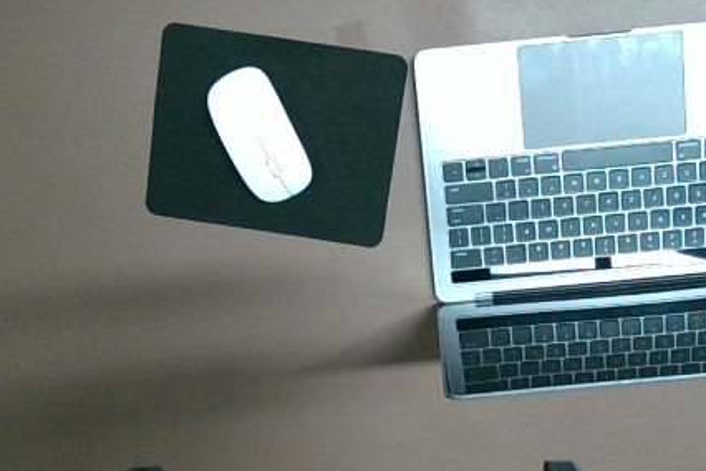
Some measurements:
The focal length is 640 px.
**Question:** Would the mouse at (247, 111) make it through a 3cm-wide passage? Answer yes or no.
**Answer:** No.

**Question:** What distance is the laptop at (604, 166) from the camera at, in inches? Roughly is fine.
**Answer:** Approximately 21in.

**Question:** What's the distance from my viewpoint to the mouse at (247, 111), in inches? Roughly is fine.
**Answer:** 20in, roughly.

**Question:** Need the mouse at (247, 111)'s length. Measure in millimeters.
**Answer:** Around 111mm, longest side.

